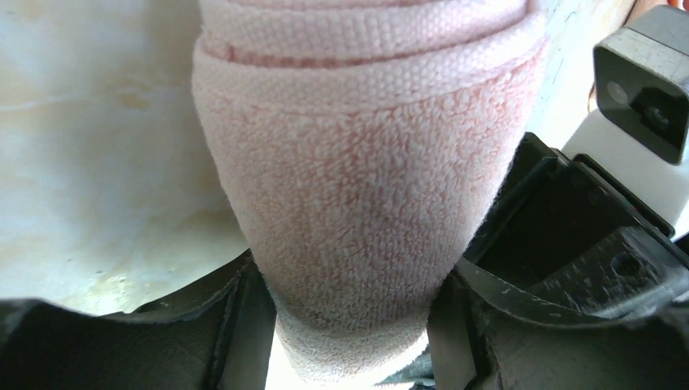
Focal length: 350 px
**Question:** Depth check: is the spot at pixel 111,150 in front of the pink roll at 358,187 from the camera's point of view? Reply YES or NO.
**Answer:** NO

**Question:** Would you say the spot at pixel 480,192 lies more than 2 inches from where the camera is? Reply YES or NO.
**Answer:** YES

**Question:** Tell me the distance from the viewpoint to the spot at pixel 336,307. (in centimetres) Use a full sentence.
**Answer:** In this image, the depth of the spot at pixel 336,307 is roughly 9.5 centimetres.

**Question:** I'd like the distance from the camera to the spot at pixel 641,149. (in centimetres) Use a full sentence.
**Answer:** In this image, the depth of the spot at pixel 641,149 is roughly 14.2 centimetres.

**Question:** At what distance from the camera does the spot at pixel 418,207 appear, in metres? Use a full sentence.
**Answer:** From the lens, the spot at pixel 418,207 is about 0.075 metres away.

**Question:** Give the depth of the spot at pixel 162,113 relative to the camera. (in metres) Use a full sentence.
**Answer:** Seen from the camera, the spot at pixel 162,113 lies at a depth of 0.098 metres.

